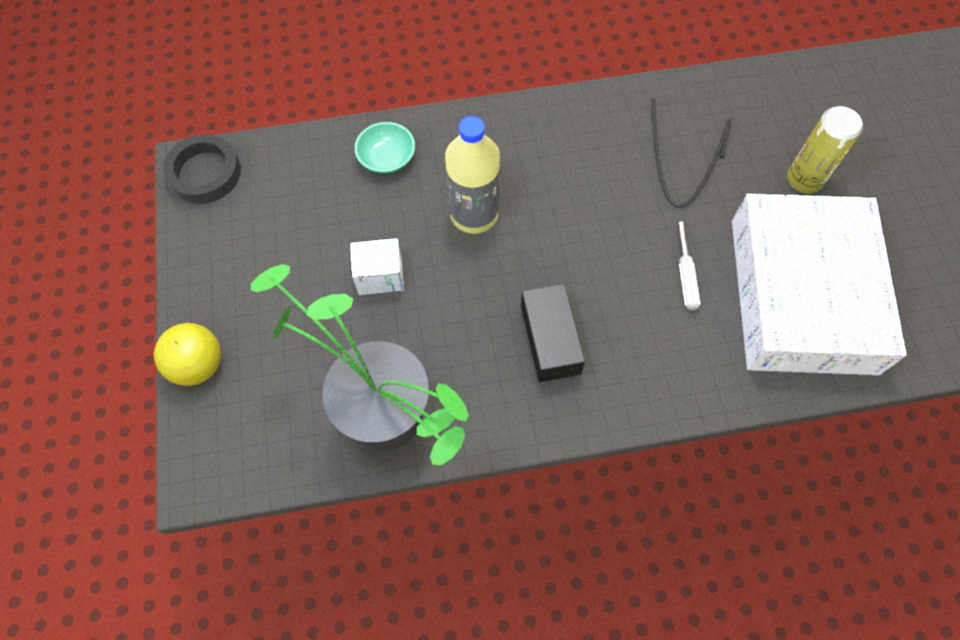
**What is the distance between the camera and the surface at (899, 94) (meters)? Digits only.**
1.177

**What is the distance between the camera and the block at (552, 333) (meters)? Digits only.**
0.968

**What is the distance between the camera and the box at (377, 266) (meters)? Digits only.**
1.000

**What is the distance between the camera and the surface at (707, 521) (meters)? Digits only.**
1.609

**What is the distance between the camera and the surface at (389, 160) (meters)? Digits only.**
1.131

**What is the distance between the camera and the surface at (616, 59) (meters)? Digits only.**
2.117

